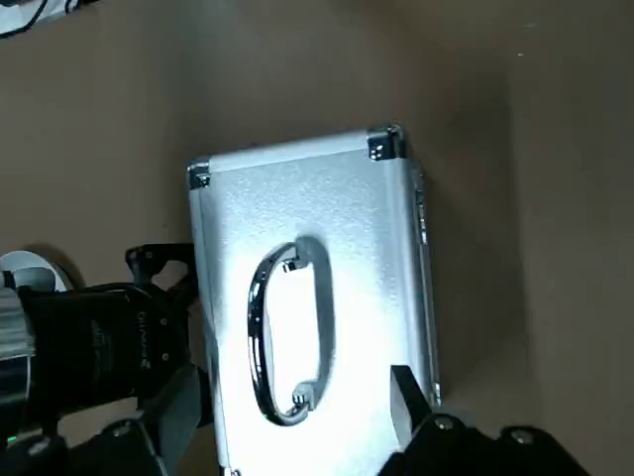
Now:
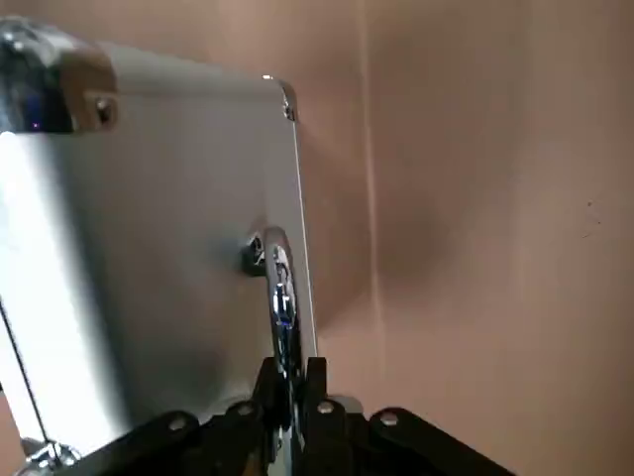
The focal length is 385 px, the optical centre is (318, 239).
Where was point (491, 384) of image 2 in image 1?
out of view
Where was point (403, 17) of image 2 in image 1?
[534, 82]
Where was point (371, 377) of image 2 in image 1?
hidden
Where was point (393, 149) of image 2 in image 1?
[530, 197]
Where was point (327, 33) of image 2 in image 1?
[462, 100]
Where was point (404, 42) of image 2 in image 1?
[536, 102]
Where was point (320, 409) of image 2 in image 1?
on the gripper
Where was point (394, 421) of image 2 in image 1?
on the gripper
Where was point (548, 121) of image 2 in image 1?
out of view
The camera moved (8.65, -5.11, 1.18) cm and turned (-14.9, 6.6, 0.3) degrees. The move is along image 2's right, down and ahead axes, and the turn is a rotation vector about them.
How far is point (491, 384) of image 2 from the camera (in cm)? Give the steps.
Same point in image 1: out of view, so can't triangulate
Depth by eye ≈ 38.2 cm
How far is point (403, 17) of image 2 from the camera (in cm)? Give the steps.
Same point in image 1: (534, 82)
Lens distortion: small
Corrected for the turn = (534, 82) rotated by (14.9, -6.6, -0.3) degrees = (505, -38)
Disparity in x = 505 - 403 = 102 px
Pixels from centre = 505 - 318 = 187 px
Depth = (focal length × move right - pixels from centre × move ahead) / disparity = (385 × 8.65 - 187 × 1.18) / 102 = (3330.25 - 220.66) / 102 = 3109.59 / 102 = 30.5 cm
